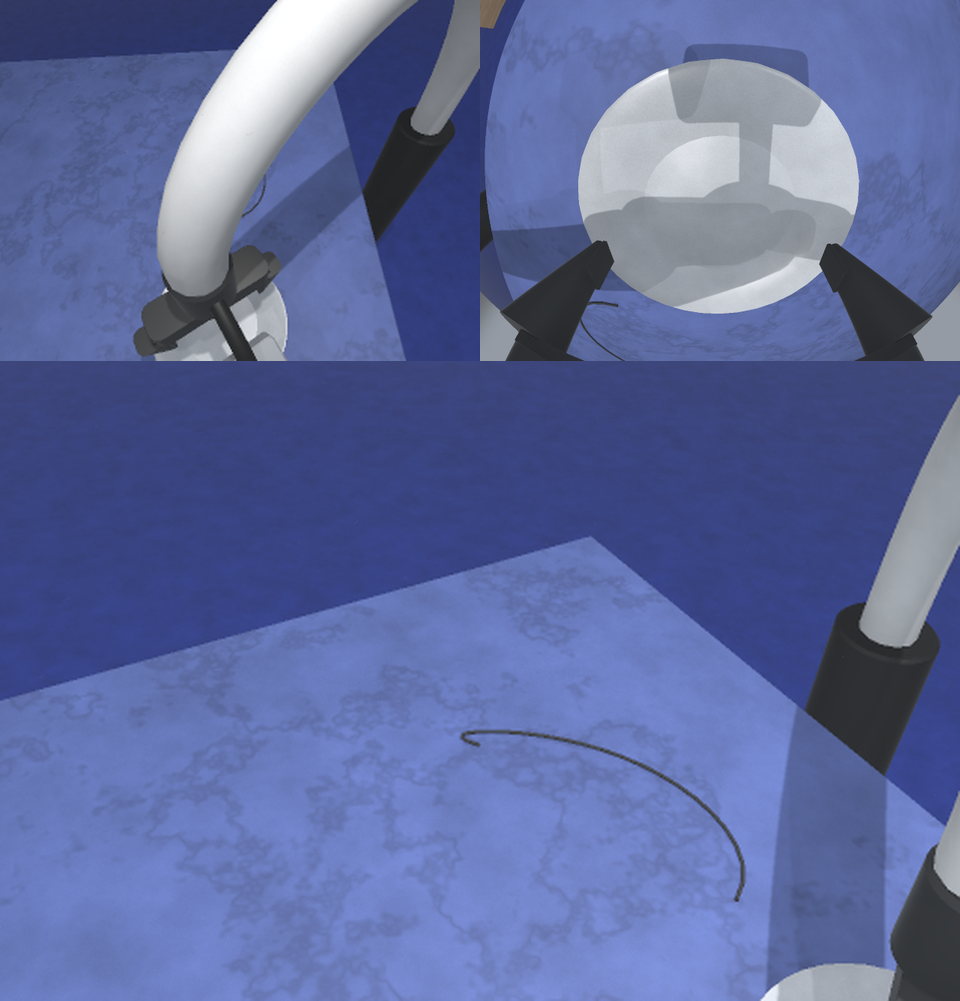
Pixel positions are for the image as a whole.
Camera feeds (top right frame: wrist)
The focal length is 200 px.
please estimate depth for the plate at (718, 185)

That's 4.3 inches.

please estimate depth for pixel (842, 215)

That's 4.1 inches.

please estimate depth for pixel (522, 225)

That's 4.9 inches.

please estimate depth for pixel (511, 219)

That's 4.8 inches.

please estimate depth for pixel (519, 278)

That's 6.2 inches.

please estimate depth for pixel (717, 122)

That's 3.7 inches.

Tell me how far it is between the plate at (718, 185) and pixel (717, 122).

I'd say 1.3 inches.

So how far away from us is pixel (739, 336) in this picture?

About 7.2 inches from the camera.

